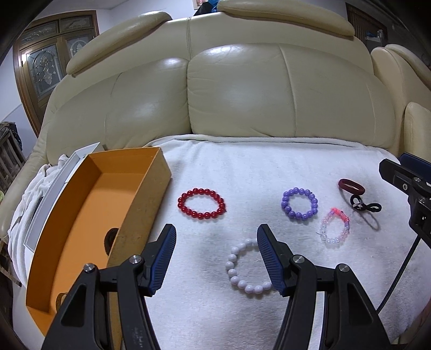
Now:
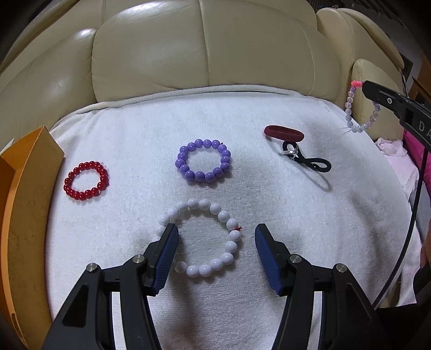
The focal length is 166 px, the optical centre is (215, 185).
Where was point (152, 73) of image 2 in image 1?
[249, 119]
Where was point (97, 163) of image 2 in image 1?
[214, 192]
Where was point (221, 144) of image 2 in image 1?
[311, 193]
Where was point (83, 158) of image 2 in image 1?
[194, 183]
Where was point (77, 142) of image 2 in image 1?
[183, 167]
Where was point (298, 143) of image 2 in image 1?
[360, 196]
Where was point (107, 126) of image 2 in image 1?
[212, 159]
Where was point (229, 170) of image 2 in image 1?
[317, 213]
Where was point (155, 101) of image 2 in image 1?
[252, 145]
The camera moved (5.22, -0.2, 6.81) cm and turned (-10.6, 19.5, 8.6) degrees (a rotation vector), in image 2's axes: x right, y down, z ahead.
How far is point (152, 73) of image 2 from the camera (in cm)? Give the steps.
Match in image 1: (249, 119)
Lens distortion: too large to triangulate
Depth by eye ≈ 23.3 cm
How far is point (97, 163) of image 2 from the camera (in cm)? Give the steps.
Match in image 1: (214, 192)
Lens distortion: too large to triangulate
Depth by eye ≈ 15.4 cm
